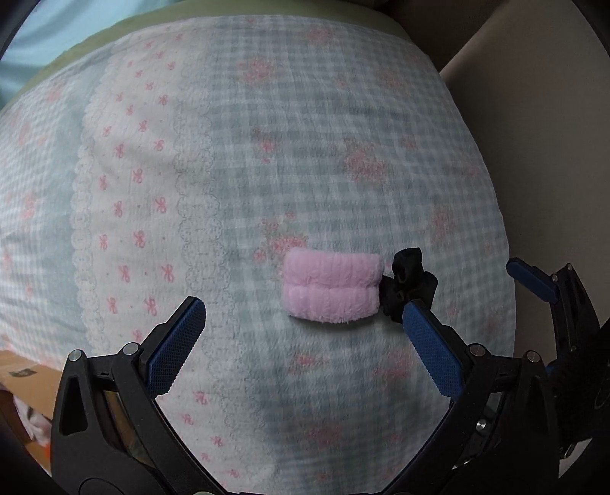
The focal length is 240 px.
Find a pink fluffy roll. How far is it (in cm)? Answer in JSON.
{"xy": [329, 288], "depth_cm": 15.8}
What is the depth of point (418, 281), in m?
0.165
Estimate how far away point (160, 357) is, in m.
0.064
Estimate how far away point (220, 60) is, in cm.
20.8
